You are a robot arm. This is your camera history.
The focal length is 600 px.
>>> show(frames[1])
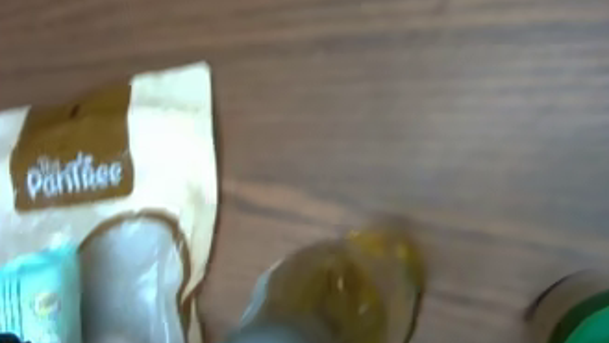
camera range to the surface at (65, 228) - 32.3 cm
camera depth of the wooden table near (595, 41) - 26.9 cm
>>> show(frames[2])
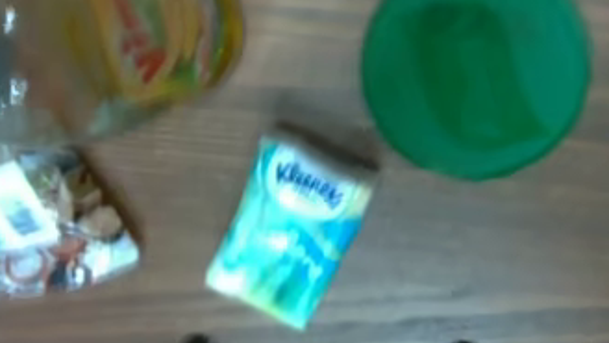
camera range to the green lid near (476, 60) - 16.2 cm
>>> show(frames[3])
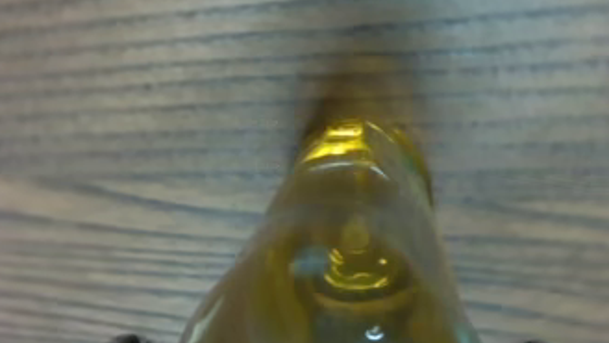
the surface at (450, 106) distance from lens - 18.8 cm
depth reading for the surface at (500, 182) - 19.1 cm
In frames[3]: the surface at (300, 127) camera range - 19.5 cm
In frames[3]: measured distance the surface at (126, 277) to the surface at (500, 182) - 13.2 cm
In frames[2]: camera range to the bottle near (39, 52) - 13.3 cm
